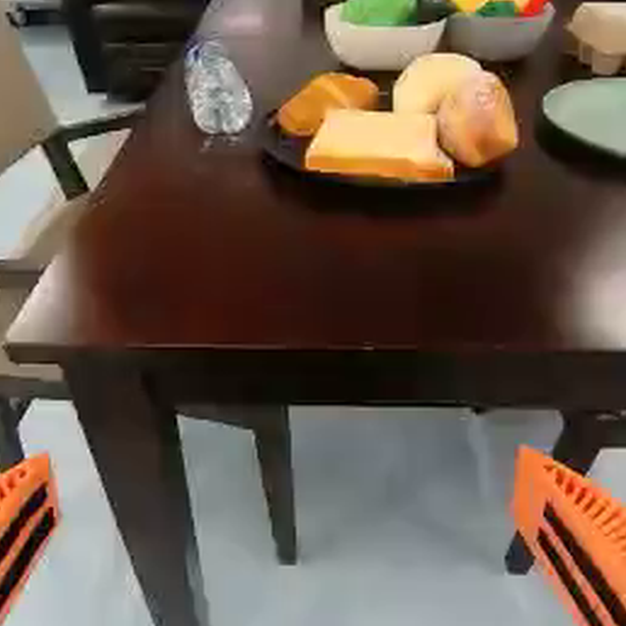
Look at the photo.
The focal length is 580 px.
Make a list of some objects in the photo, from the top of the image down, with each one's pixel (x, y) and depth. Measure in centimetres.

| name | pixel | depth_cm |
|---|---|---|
| gray bowl | [486, 40] | 78.3 |
| white bowl | [355, 47] | 75.6 |
| bread roll | [420, 88] | 59.6 |
| plastic water bottle | [219, 100] | 60.3 |
| bread roll | [302, 115] | 60.0 |
| bread roll | [476, 122] | 51.0 |
| bread slice | [348, 141] | 51.0 |
| black plate | [285, 149] | 56.7 |

